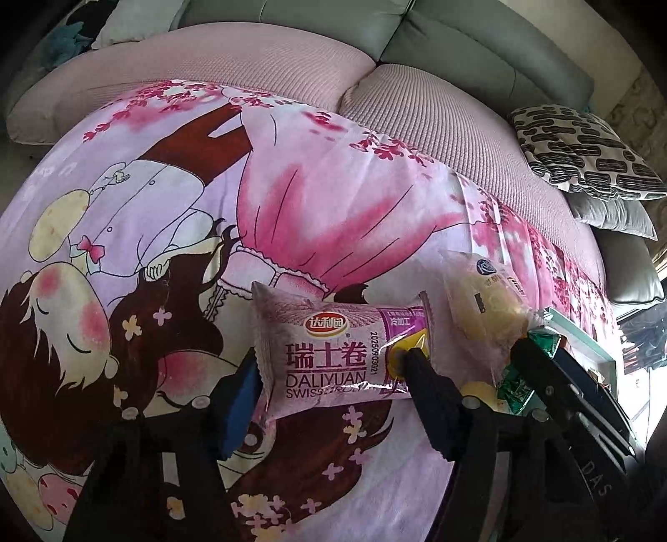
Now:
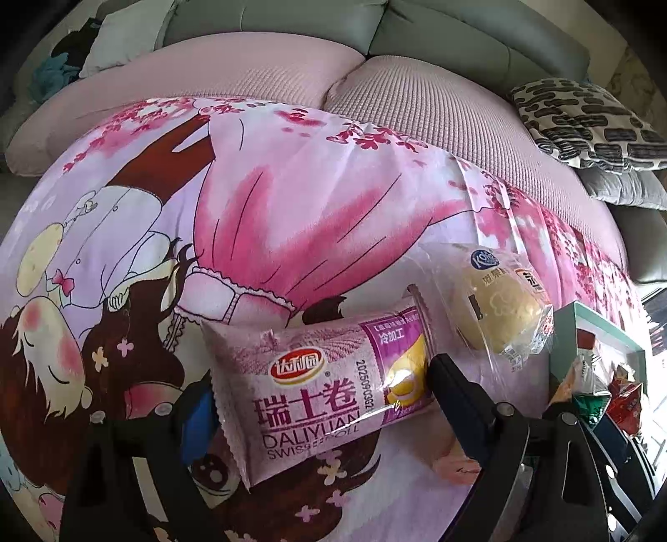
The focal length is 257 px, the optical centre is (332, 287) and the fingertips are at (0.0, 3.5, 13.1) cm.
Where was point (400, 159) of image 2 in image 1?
[412, 171]
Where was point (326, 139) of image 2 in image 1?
[349, 146]
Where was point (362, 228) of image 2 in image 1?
[380, 229]
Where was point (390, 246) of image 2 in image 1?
[402, 246]
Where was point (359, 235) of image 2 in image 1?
[378, 234]
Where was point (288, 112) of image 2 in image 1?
[313, 114]
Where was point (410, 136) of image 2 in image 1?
[418, 149]
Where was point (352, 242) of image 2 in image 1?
[372, 240]
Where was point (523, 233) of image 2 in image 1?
[510, 246]
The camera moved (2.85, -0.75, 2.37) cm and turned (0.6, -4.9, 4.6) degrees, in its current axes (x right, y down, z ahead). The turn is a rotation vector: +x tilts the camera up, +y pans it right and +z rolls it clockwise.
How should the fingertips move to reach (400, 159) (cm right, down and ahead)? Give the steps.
Match in image 1: (412, 171)
Lens distortion: significant, but it mostly cancels in the depth
With the camera's turn undone = (412, 171) rotated by (-0.6, 4.9, -4.6) degrees = (427, 164)
Parallax in x = 427 - 400 = 27 px
Pixels from centre = 427 - 332 = 95 px
Depth = (focal length × move right - pixels from centre × move ahead) / parallax = (257 × 2.85 - 95 × 2.37) / 27 = (732.45 - 225.15) / 27 = 507.3 / 27 = 18.8 cm
Right of the camera ≈ 5.7 cm
Down from the camera ≈ -10.6 cm
From the fingertips = (right, down, depth) - fingertips = (5.7, -10.6, 18.8) - (0.0, 3.5, 13.1) = (5.7, -14.1, 5.7) cm
Would closing now pinch that exact spot? no
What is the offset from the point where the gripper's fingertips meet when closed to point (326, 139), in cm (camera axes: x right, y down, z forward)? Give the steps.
Match in image 1: (349, 146)
Lens distortion: significant, but it mostly cancels in the depth
With the camera's turn undone = (349, 146) rotated by (-0.6, 4.9, -4.6) degrees = (360, 147)
Parallax in x = 360 - 326 = 34 px
Pixels from centre = 360 - 332 = 28 px
Depth = (focal length × move right - pixels from centre × move ahead) / parallax = (257 × 2.85 - 28 × 2.37) / 34 = (732.45 - 66.36) / 34 = 666.09 / 34 = 19.6 cm
Right of the camera ≈ -0.5 cm
Down from the camera ≈ -12.8 cm
From the fingertips = (right, down, depth) - fingertips = (-0.5, -12.8, 19.6) - (0.0, 3.5, 13.1) = (-0.5, -16.3, 6.5) cm
Would closing now pinch that exact spot? no
